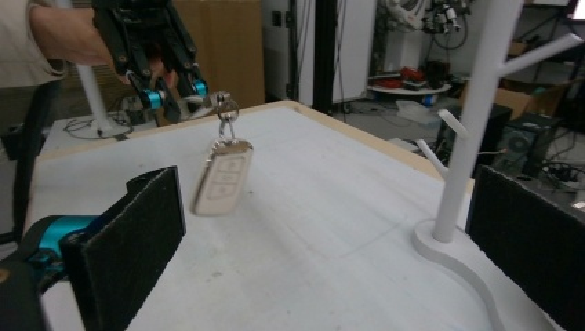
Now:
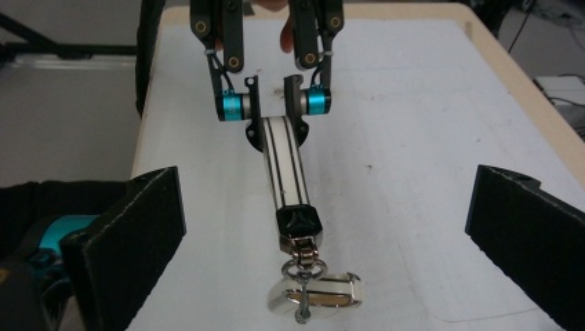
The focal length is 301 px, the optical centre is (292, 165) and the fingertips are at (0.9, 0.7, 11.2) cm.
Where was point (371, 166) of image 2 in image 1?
[252, 191]
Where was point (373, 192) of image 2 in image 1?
[259, 205]
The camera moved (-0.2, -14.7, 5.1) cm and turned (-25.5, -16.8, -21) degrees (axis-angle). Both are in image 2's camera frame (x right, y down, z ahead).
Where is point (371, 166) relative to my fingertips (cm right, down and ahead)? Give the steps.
In image 1: (252, 191)
Lens distortion: small
Corrected for the turn = (252, 191) rotated by (25.5, 16.8, 21) degrees = (360, 54)
Shift in y = 54 - 166 = -112 px
Pixels from centre = 54 - 165 = -111 px
Depth = (focal length · move down - pixels from centre · move ahead) / shift = (301 · (-14.7) - (-111) · 5.1) / (-112) = (-4424.7 - (-566.1)) / (-112) = -3858.6 / (-112) = 34.5 cm
Right of the camera = (x - centre x) · depth / focal length = (371 - 292) · 34.5 / 301 = 9.1 cm
Down from the camera = (y - centre y) · depth / focal length = (166 - 165) · 34.5 / 301 = 0.1 cm
From the fingertips = (right, down, depth) - fingertips = (9.1, 0.1, 34.5) - (0.9, 0.7, 11.2) = (8.2, -0.6, 23.3) cm
Between the fingers? no
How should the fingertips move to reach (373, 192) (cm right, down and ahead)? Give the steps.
In image 1: (259, 205)
Lens distortion: small
Corrected for the turn = (259, 205) rotated by (25.5, 16.8, 21) degrees = (361, 71)
Shift in y = 71 - 192 = -121 px
Pixels from centre = 71 - 165 = -94 px
Depth = (focal length · move down - pixels from centre · move ahead) / shift = (301 · (-14.7) - (-94) · 5.1) / (-121) = (-4424.7 - (-479.4)) / (-121) = -3945.3 / (-121) = 32.6 cm
Right of the camera = (x - centre x) · depth / focal length = (373 - 292) · 32.6 / 301 = 8.8 cm
Down from the camera = (y - centre y) · depth / focal length = (192 - 165) · 32.6 / 301 = 2.9 cm
From the fingertips = (right, down, depth) - fingertips = (8.8, 2.9, 32.6) - (0.9, 0.7, 11.2) = (7.9, 2.2, 21.4) cm
Between the fingers? no
